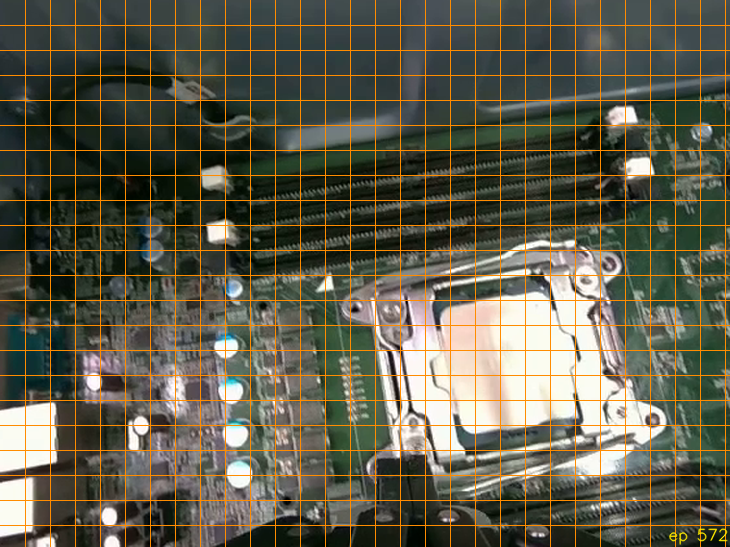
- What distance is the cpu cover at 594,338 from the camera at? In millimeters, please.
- 176 mm
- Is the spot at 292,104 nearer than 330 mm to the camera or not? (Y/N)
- Y
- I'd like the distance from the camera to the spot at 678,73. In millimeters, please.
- 191 mm
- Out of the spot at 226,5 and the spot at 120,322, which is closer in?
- the spot at 226,5
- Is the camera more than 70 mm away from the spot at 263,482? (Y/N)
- Y
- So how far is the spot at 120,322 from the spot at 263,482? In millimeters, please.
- 76 mm
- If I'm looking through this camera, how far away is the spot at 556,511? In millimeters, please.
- 165 mm
